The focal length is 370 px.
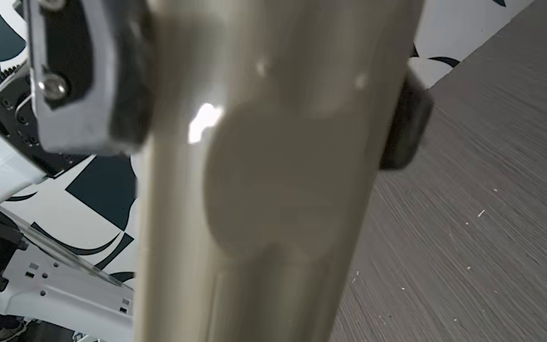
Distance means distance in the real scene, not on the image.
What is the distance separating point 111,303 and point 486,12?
0.727 metres

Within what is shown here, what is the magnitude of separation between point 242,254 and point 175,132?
2.3 centimetres

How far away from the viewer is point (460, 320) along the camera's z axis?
0.395 meters

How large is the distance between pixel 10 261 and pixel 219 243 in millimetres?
400

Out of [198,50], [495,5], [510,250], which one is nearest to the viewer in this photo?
[198,50]

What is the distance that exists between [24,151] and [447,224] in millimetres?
454

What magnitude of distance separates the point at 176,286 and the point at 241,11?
45mm

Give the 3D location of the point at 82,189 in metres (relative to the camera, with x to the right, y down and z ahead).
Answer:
(-0.363, 0.034, 0.675)

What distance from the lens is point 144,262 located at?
0.222ft

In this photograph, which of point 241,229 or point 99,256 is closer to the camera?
point 241,229

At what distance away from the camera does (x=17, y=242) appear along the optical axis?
369 millimetres

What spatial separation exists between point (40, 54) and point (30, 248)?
0.357 meters

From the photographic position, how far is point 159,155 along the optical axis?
61 millimetres

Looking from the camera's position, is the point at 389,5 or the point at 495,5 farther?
the point at 495,5

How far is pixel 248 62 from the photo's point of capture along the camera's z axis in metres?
0.056

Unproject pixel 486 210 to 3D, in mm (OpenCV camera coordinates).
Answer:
(245, 47, 458)

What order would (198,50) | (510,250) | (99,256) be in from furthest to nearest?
(99,256) → (510,250) → (198,50)

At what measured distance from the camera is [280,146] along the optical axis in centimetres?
6.2

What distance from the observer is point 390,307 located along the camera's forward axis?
0.449 metres

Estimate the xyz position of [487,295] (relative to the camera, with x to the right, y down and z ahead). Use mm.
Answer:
(219, 123, 396)

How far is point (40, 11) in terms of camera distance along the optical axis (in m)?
0.095

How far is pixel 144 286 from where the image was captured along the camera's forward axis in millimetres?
69

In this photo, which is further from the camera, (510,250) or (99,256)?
(99,256)
